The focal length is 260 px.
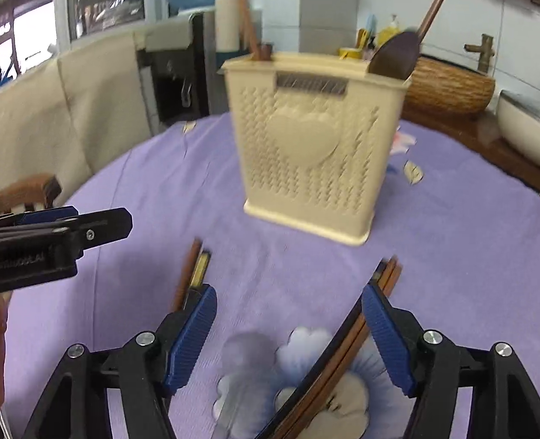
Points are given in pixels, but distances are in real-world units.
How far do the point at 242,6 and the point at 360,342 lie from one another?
30.0 centimetres

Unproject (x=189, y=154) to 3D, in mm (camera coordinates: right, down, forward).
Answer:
(-124, -97, 380)

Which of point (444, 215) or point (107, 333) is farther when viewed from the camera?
point (444, 215)

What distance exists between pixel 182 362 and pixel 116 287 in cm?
18.3

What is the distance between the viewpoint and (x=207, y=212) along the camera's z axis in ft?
0.929

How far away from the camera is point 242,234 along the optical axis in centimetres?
25.7

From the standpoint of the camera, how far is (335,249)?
0.238m

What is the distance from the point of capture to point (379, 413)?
0.415ft

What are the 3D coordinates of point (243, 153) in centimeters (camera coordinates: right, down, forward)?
(-2.4, -6.0, 23.5)

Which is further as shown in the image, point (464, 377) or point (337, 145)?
point (337, 145)

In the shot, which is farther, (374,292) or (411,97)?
(411,97)

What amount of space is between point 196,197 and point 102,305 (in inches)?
6.50

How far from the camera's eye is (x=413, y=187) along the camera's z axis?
30.4 centimetres

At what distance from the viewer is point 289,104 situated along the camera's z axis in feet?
0.587

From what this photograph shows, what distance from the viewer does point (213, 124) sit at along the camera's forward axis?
451 millimetres

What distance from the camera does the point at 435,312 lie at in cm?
17.6

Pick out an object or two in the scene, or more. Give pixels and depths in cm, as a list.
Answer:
- cream holder [311, 152]: 19.8 cm

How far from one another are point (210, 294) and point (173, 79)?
91.9 cm
